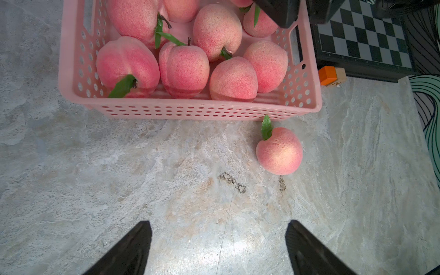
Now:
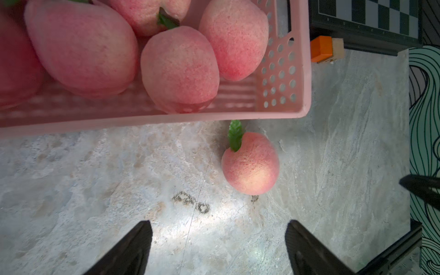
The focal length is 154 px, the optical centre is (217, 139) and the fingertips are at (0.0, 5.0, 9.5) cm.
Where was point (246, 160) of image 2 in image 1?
[277, 141]
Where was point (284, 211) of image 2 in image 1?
[310, 204]
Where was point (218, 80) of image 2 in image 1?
[257, 86]
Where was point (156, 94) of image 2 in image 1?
[222, 94]
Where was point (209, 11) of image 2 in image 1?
[250, 49]
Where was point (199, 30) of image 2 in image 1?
[245, 58]
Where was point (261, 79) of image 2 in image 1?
[283, 94]
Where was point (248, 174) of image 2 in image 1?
[279, 151]
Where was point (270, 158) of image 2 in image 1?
[295, 141]
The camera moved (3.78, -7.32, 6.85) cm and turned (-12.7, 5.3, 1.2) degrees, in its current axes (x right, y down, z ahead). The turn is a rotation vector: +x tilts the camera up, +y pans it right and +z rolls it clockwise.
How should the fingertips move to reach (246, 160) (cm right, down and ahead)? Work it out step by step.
Match in image 1: (277, 141)
Lens distortion: small
Corrected for the turn = (277, 141) rotated by (12.7, -5.3, -1.2) degrees = (262, 106)
Shift in y = 106 − 160 = -54 px
Pixels from centre = 106 − 139 = -33 px
Depth = (focal length × move down − pixels from centre × move ahead) ÷ shift = (154 × (-7.32) − (-33) × 6.85) ÷ (-54) = (-1127.28 − (-226.05)) ÷ (-54) = -901.23 ÷ (-54) = 16.7 cm
Right of the camera ≈ 3.2 cm
Down from the camera ≈ 2.1 cm
Offset = (right, down, depth) − fingertips = (3.2, 2.1, 16.7) − (0.0, 5.0, 9.5) = (3.2, -2.9, 7.2) cm
Between the fingers? no
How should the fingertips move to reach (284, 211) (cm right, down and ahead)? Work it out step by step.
Match in image 1: (310, 204)
Lens distortion: small
Corrected for the turn = (310, 204) rotated by (12.7, -5.3, -1.2) degrees = (287, 163)
Shift in y = 163 − 211 = -48 px
Pixels from centre = 163 − 139 = 24 px
Depth = (focal length × move down − pixels from centre × move ahead) ÷ shift = (154 × (-7.32) − 24 × 6.85) ÷ (-48) = (-1127.28 − 164.4) ÷ (-48) = -1291.68 ÷ (-48) = 26.9 cm
Right of the camera ≈ 11.7 cm
Down from the camera ≈ 11.7 cm
Offset = (right, down, depth) − fingertips = (11.7, 11.7, 26.9) − (0.0, 5.0, 9.5) = (11.7, 6.7, 17.4) cm
Between the fingers? no
